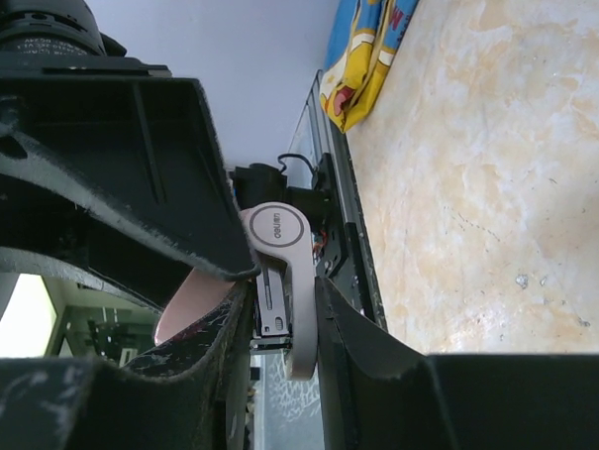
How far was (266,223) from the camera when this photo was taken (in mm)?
150

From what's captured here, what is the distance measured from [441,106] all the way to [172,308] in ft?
0.99

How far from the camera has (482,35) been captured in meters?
0.30

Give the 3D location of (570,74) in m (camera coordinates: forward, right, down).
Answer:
(0.221, 0.155, -0.085)

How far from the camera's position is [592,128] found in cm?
20.5

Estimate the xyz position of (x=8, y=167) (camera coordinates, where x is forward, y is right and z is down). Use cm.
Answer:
(11.9, -9.0, -1.8)

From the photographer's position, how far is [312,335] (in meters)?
0.12

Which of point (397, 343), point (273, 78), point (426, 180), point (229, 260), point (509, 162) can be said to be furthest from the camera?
point (273, 78)

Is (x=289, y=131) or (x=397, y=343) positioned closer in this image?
(x=397, y=343)

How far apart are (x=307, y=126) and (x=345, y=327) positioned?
698 millimetres

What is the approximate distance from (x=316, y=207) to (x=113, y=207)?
0.44m

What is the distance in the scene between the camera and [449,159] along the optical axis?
1.049 feet

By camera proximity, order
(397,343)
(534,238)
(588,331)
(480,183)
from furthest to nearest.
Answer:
(480,183) → (534,238) → (588,331) → (397,343)

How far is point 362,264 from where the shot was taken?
466 millimetres

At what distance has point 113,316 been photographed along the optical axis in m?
4.30

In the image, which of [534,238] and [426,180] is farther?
[426,180]

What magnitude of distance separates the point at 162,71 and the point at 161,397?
13.9 cm

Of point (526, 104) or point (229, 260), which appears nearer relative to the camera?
point (229, 260)

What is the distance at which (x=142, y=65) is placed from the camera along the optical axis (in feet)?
0.50

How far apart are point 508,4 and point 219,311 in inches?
11.85

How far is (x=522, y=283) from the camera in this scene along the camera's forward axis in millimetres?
235

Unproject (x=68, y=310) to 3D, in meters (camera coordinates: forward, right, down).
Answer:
(4.159, -2.515, 0.935)

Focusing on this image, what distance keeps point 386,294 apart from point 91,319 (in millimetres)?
4650
